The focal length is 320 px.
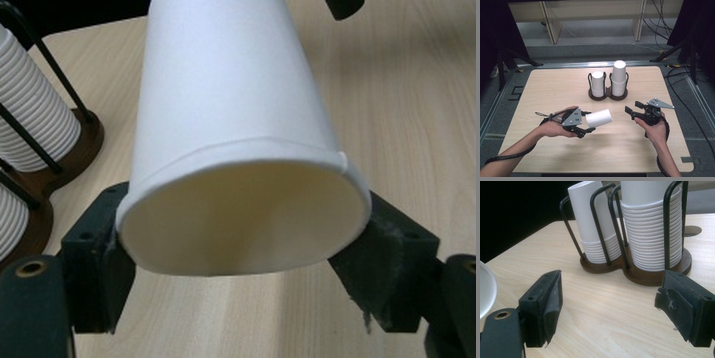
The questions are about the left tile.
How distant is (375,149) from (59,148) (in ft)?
0.850

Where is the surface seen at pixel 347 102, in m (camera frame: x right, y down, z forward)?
(0.088, -0.063, 0.272)

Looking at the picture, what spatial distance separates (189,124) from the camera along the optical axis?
64 millimetres

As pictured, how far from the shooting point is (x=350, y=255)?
3.47 inches

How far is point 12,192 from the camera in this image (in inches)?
9.01

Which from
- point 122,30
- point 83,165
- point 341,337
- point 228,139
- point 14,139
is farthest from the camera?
point 122,30

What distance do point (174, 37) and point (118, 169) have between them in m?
0.216

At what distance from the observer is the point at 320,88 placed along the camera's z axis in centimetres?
29.0

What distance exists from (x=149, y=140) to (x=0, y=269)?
0.735 feet

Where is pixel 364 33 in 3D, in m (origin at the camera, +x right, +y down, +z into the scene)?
(0.123, -0.142, 0.327)

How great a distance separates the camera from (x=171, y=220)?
2.73 inches

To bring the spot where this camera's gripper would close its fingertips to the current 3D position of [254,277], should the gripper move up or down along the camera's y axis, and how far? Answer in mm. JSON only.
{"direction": "down", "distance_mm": 53}

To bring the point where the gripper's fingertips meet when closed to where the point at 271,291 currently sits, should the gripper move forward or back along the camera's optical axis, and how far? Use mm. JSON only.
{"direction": "forward", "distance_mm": 75}

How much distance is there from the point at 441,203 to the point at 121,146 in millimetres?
250

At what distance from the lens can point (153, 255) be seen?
3.15 inches

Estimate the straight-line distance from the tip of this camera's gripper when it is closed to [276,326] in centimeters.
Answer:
9.9

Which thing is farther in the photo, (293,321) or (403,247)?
(293,321)

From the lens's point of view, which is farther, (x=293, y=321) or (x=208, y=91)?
(x=293, y=321)

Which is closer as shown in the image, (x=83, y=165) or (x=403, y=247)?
(x=403, y=247)

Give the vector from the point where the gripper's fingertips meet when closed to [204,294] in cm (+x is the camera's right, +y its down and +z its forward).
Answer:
(-2.0, 6.3, 8.0)

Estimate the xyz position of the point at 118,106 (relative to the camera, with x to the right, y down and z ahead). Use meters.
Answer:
(-0.129, -0.078, 0.334)

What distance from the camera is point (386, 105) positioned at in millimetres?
261

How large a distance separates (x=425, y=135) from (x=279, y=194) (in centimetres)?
21.1

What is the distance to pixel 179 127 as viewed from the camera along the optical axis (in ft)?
0.212

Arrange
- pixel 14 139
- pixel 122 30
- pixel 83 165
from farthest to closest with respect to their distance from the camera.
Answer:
1. pixel 122 30
2. pixel 83 165
3. pixel 14 139

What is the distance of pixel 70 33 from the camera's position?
49.1 centimetres
